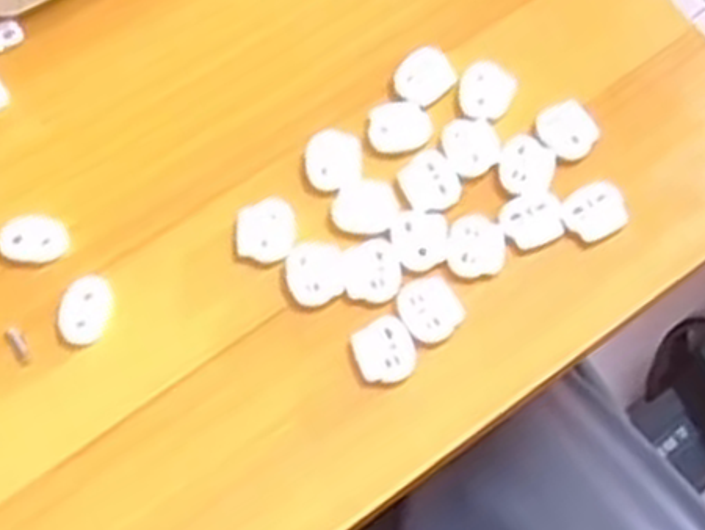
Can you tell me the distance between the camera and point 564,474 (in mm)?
485

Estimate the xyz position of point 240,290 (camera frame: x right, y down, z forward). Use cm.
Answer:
(-3.9, 0.9, 42.1)

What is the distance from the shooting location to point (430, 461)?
40.0 cm

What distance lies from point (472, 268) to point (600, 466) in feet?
0.414

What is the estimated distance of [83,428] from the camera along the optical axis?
1.353 ft

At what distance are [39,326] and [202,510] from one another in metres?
0.085

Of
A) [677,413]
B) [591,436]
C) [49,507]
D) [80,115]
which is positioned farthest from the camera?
[677,413]

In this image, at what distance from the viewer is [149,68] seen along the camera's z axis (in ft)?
1.489

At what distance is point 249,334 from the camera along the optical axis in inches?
16.42

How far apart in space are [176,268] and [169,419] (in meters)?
0.053

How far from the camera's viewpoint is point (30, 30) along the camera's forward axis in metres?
0.465

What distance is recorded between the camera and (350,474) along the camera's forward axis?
15.76 inches

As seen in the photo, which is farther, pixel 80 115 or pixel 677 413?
pixel 677 413

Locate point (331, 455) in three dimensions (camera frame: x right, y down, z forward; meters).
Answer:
(-0.007, 0.064, 0.403)

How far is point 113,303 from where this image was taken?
422mm

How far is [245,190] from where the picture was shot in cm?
43.2

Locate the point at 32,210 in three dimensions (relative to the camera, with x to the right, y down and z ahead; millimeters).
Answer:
(-114, -20, 436)

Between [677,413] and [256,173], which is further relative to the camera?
[677,413]

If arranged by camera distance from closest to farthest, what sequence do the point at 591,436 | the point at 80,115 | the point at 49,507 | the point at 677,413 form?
1. the point at 49,507
2. the point at 80,115
3. the point at 591,436
4. the point at 677,413

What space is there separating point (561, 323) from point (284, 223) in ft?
0.343

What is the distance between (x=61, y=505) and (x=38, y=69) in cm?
16.3

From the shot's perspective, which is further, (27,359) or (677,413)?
(677,413)
